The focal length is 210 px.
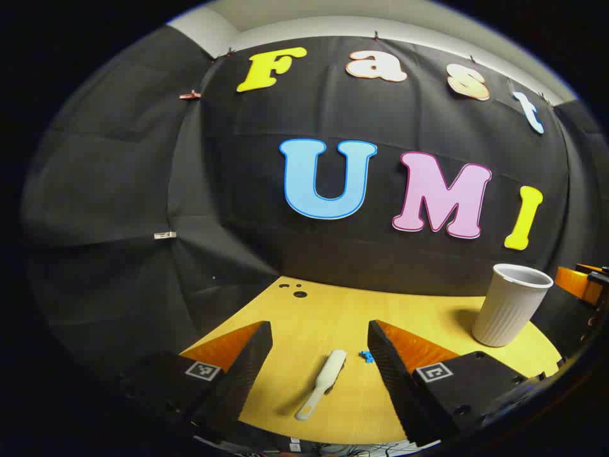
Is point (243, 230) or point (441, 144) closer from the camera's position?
point (441, 144)

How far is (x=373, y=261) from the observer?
0.692m

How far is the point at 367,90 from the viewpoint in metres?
0.511

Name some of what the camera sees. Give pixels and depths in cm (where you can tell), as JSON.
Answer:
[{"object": "ribbed white cup-shaped garbage bin", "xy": [508, 306]}, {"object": "small pale broom", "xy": [323, 383]}, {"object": "yellow wooden table", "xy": [318, 311], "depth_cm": 62.7}]

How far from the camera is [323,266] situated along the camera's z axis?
759mm

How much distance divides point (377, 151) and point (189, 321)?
3.672ft

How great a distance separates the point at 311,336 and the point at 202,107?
1.108 metres

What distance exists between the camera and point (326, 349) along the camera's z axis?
435mm

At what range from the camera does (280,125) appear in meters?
0.631

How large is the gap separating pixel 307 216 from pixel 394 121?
481 mm

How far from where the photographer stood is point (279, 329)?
1.699ft

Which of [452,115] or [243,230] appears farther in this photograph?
[243,230]

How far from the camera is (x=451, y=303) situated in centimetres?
59.3

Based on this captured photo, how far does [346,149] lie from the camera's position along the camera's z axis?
590mm

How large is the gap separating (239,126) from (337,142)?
39.6 cm

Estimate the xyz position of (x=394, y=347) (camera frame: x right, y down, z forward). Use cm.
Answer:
(5.1, 7.8, 9.0)

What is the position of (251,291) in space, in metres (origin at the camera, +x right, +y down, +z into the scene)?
(-0.237, 0.310, 0.835)

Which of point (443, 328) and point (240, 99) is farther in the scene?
point (240, 99)
